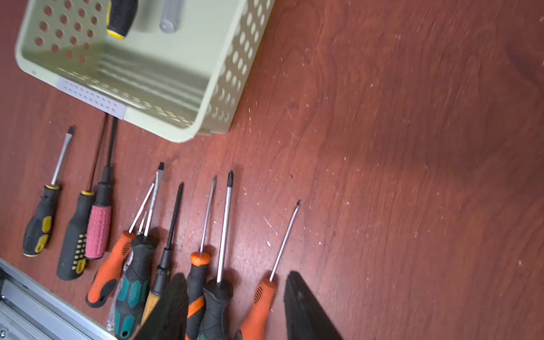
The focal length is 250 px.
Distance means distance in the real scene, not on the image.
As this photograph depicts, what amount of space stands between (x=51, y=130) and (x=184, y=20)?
227 mm

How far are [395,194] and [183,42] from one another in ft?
0.82

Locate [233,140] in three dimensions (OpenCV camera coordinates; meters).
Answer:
(-0.040, -0.028, 0.252)

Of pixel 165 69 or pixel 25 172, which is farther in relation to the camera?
pixel 25 172

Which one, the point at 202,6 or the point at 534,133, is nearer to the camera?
the point at 534,133

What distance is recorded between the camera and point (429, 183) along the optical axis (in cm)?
22.5

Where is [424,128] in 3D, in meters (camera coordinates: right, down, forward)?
(0.123, -0.033, 0.223)

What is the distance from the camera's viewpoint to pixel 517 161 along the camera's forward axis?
21.4 centimetres

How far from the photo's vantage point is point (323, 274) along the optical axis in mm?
243

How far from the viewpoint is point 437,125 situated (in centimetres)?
22.1

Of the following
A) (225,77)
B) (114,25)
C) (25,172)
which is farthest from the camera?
(25,172)

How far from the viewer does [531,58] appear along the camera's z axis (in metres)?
0.21

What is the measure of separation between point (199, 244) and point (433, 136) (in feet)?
0.77

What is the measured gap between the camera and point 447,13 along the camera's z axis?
216mm

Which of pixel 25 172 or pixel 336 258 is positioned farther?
pixel 25 172

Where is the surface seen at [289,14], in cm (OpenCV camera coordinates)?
(1.6, -14.0, 23.6)

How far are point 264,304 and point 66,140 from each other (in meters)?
0.30

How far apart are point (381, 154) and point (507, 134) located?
8.7 cm

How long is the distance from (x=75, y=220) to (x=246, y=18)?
0.28 metres

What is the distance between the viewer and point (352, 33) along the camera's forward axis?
228mm

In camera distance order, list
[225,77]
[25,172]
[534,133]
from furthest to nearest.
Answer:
[25,172], [534,133], [225,77]

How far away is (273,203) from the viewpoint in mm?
248

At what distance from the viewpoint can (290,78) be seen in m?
0.24
